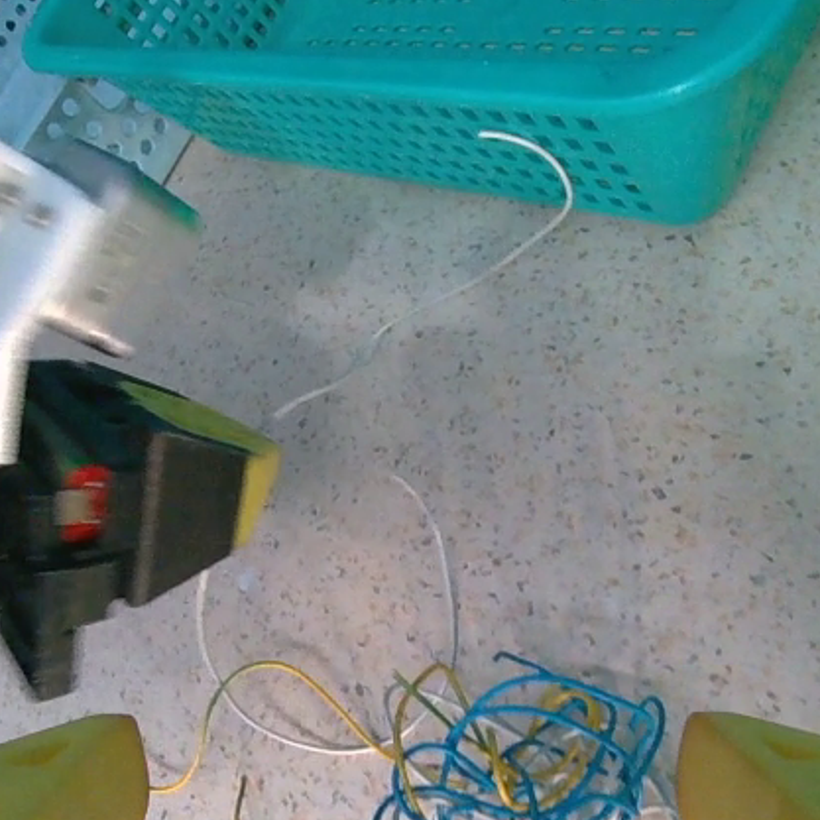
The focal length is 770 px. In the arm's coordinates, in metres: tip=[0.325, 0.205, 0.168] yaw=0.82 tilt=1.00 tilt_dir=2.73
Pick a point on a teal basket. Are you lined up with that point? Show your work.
Teal basket: pixel (645, 87)
Going straight down, the gripper lands at: (653, 800)
Offset right in the image ~ 0.040 m
Offset up in the image ~ 0.145 m
Image right, in the arm's axes = (cos(yaw), sin(yaw)) = (cos(0.82), sin(0.82)) = (0.682, 0.731)
Image up, in the arm's axes = (-sin(yaw), cos(yaw)) = (-0.731, 0.682)
Move = offset right * image right + offset up * image up = 0.040 * (0.682, 0.731) + 0.145 * (-0.731, 0.682) = (-0.079, 0.128) m
New position = tip + move = (0.325, 0.205) + (-0.079, 0.128) = (0.246, 0.333) m
Length of the move = sqrt((-0.079)**2 + 0.128**2) = 0.150 m
Lined up (within 0.02 m)? 0.150 >= 0.02, so no
